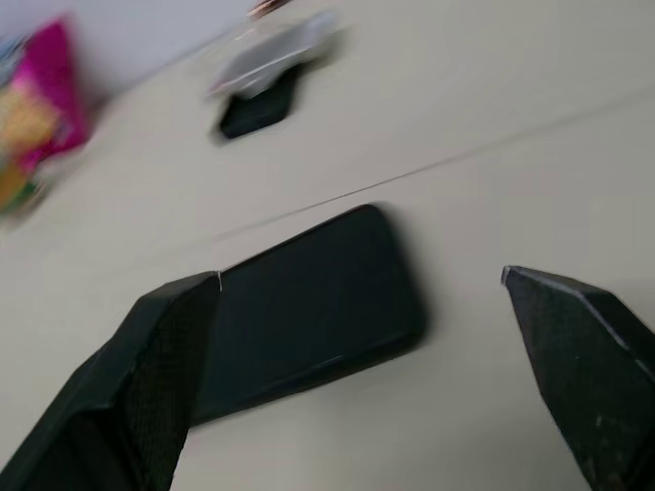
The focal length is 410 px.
Between the point at (330,355) and the point at (365,187), which is at greater depth? the point at (365,187)
the depth at the point at (374,189)? ~22cm
Estimate how far the point at (445,171) lies from the point at (374,189) in the physical scene. ~4cm
